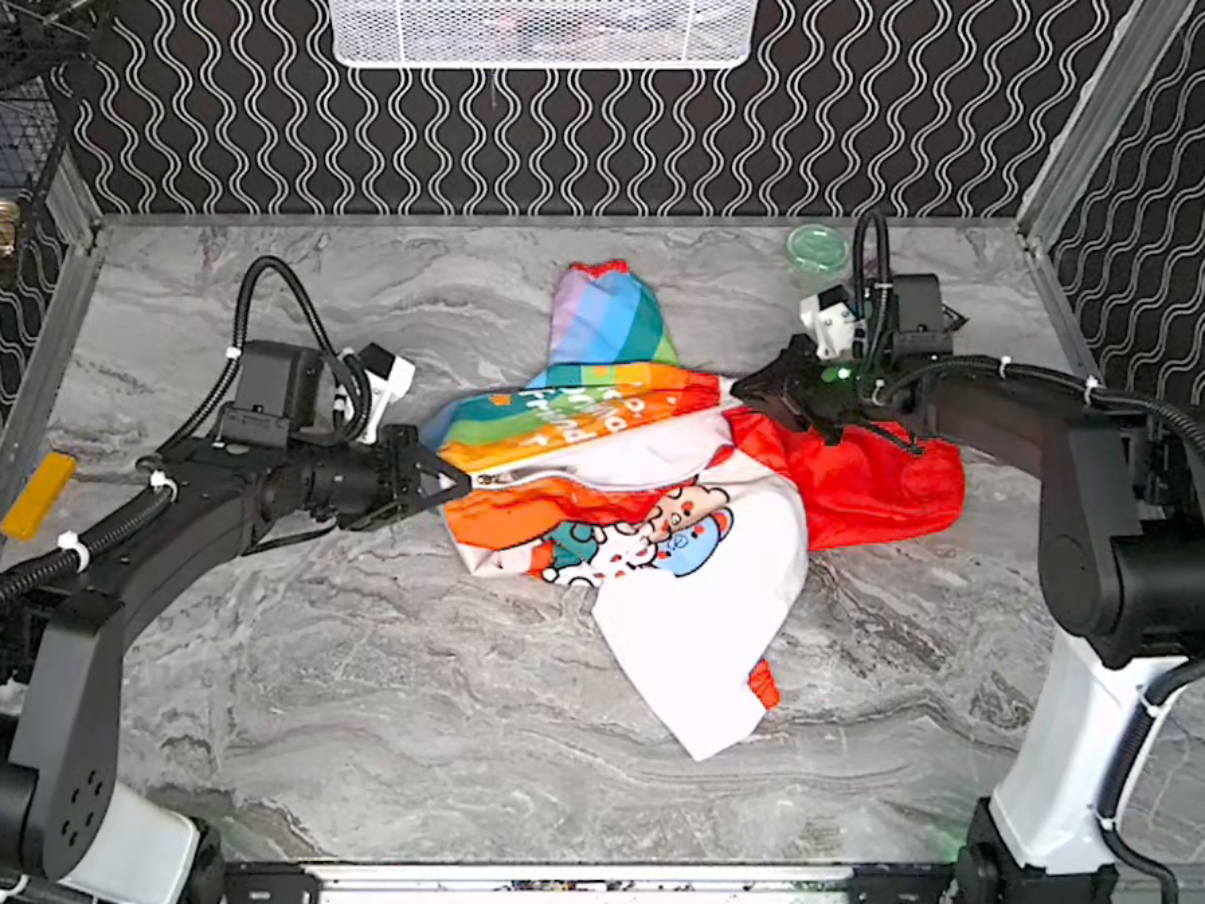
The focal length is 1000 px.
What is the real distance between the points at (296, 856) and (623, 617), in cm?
32.9
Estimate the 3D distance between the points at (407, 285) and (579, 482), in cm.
36.6
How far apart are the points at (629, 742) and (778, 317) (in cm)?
50.2
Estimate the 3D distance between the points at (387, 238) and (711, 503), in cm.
52.4
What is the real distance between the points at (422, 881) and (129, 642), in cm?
40.1
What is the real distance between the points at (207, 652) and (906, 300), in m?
0.681
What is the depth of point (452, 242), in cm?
120.2
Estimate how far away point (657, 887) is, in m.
0.785
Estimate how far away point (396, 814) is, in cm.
81.0
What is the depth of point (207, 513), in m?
0.610
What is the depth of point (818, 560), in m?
0.949
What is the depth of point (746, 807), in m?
0.815
